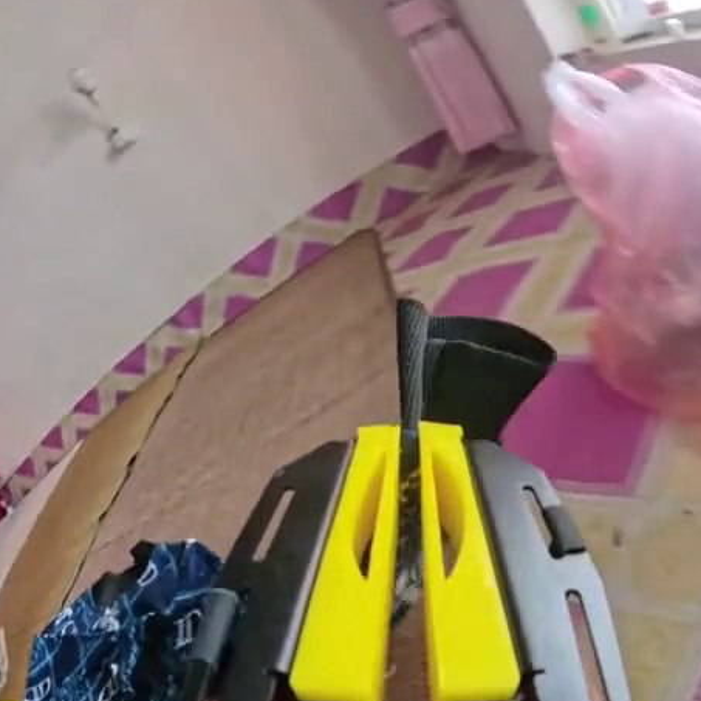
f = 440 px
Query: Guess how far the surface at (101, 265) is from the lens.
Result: 184.1cm
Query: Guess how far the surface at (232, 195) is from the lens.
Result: 175.4cm
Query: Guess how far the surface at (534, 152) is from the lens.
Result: 140.0cm
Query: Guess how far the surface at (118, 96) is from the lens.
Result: 157.2cm
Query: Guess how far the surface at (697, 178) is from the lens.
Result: 28.5cm
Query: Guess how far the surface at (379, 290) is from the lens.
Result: 106.2cm
